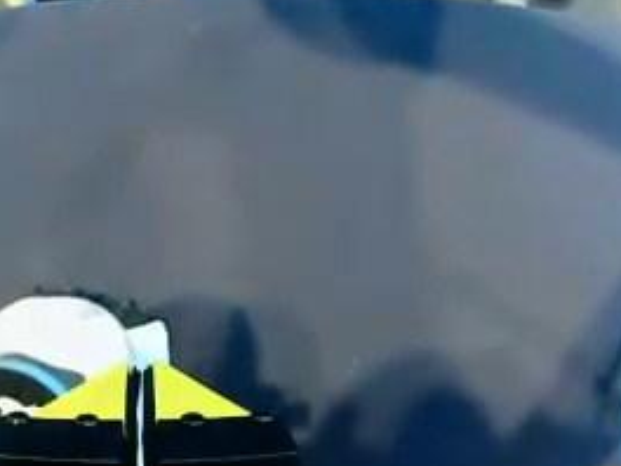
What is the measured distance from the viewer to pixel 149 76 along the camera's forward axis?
0.328 m

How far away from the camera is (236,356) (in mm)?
288

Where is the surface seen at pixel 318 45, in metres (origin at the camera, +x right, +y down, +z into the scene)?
(0.011, -0.135, 0.351)

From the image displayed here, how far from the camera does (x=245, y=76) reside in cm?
33.7

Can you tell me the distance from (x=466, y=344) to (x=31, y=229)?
0.295m

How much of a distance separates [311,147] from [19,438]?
0.277 metres

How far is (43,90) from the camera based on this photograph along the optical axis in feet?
1.036

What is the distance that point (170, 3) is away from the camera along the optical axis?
34.7cm

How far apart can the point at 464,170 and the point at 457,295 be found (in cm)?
8.5

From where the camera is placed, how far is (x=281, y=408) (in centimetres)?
28.4

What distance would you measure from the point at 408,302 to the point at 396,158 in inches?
3.72

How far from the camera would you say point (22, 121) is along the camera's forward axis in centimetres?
30.7

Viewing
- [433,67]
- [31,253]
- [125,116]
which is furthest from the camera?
[433,67]

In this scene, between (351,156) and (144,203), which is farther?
(351,156)

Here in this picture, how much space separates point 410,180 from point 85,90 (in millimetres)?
238

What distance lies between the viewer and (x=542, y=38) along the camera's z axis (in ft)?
1.256

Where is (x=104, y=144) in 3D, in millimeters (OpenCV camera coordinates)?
(-138, -59, 311)

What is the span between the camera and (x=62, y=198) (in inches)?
11.71

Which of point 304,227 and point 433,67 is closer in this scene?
point 304,227

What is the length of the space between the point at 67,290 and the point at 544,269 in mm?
323

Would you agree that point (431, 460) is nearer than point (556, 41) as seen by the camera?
Yes

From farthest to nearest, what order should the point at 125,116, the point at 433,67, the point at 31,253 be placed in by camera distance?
the point at 433,67 → the point at 125,116 → the point at 31,253

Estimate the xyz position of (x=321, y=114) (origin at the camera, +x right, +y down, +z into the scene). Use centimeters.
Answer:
(0.9, -8.0, 33.6)
